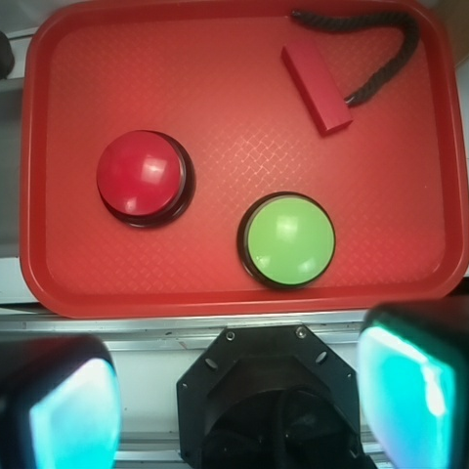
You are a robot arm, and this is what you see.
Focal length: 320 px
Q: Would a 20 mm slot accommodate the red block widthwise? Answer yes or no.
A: No.
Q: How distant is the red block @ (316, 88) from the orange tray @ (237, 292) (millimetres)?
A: 198 mm.
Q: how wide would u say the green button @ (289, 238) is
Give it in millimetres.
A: 81 mm.
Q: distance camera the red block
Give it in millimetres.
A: 286 mm.
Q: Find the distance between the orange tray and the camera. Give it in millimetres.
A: 293 mm.
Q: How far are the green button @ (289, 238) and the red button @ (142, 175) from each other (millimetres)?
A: 131 mm.
